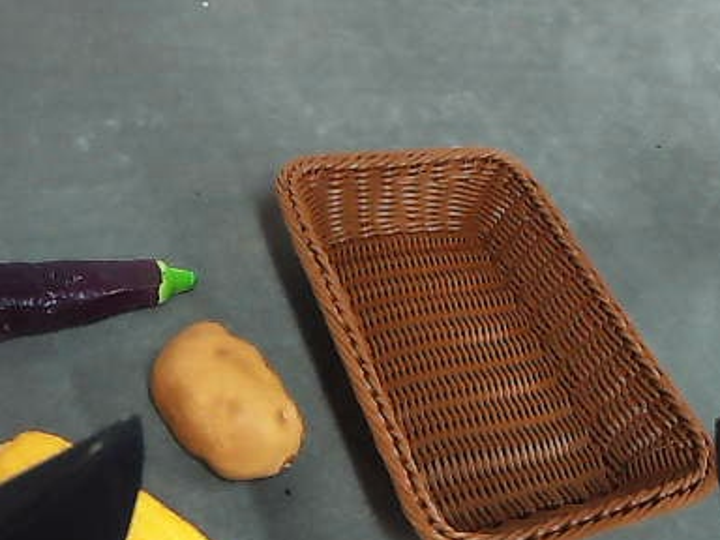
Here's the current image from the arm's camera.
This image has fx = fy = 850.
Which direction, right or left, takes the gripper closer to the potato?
left
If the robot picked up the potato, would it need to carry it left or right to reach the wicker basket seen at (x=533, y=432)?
right
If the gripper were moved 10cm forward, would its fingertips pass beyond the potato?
No.
